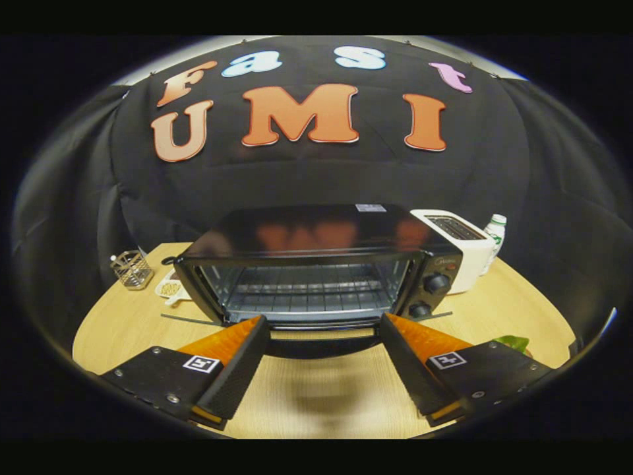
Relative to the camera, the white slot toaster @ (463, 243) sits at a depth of thirteen inches.
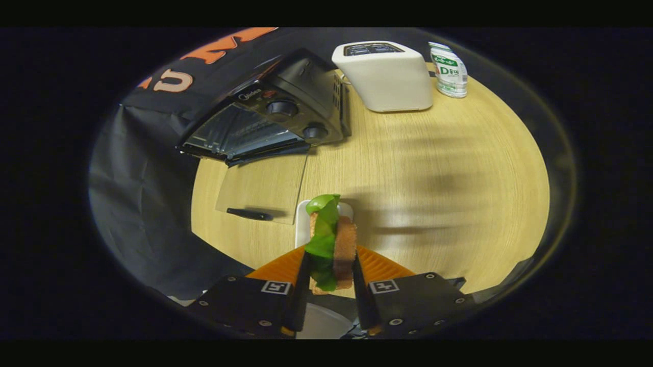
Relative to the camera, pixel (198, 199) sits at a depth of twenty-five inches.
